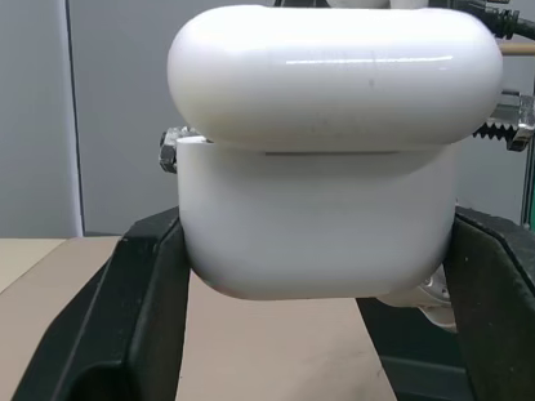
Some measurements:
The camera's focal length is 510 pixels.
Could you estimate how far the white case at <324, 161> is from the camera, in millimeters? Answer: Its depth is about 80 millimeters.
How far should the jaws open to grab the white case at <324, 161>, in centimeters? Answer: Probably around 5 centimeters.
